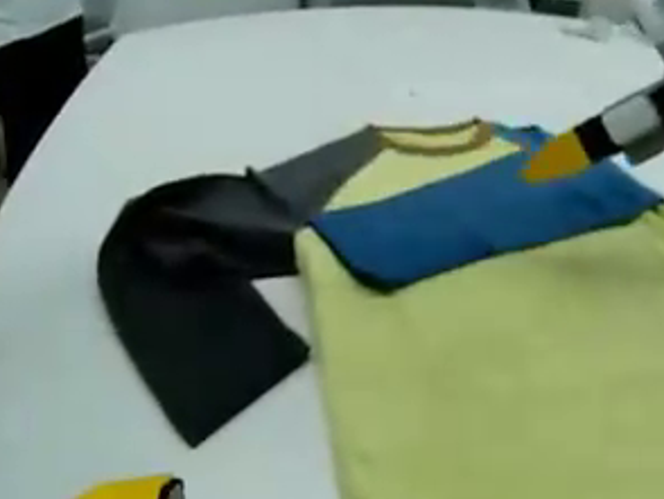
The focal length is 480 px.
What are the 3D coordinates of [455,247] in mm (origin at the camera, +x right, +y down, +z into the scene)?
(85, -2, 323)

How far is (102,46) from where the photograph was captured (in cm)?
165.3

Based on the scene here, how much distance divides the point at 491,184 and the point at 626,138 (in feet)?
0.450

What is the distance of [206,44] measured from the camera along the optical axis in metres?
0.801

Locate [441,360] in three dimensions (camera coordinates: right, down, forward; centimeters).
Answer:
(5.9, 6.1, 25.3)

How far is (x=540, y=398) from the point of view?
0.227 meters

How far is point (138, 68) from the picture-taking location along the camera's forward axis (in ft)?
2.347

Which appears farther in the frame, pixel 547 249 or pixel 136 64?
pixel 136 64

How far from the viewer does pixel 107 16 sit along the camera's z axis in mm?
1668

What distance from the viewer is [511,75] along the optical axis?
0.642 m

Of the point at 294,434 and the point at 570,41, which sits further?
the point at 570,41

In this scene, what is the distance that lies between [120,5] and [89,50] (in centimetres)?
77.3

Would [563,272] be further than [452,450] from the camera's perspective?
Yes

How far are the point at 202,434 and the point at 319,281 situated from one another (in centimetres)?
12.1

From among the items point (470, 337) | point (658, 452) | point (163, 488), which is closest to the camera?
point (163, 488)

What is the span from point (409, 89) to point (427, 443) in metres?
0.475

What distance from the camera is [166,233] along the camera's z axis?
0.326m

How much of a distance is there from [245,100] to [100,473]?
45.4cm

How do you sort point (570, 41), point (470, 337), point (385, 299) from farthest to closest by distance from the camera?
1. point (570, 41)
2. point (385, 299)
3. point (470, 337)

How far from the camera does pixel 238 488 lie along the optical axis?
20.4cm

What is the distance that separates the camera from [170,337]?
27.4 centimetres

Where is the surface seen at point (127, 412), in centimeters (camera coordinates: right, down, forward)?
(-11.8, 8.5, 23.8)

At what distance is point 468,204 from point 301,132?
203 mm
